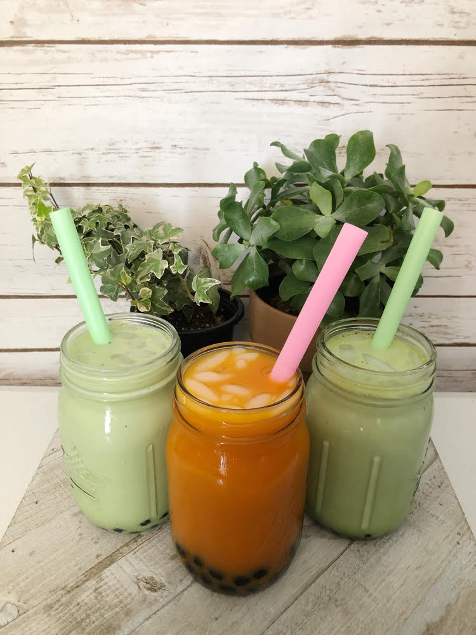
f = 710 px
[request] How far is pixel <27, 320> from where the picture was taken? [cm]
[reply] 64.3 centimetres
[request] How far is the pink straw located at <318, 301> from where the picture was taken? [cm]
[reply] 37.9 centimetres
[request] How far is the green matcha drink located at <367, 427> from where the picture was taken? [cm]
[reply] 42.1 centimetres
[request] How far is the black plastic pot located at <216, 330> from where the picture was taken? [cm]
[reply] 52.6 centimetres
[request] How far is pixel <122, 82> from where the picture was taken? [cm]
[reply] 53.2 centimetres
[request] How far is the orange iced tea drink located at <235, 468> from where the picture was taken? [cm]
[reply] 38.5 centimetres
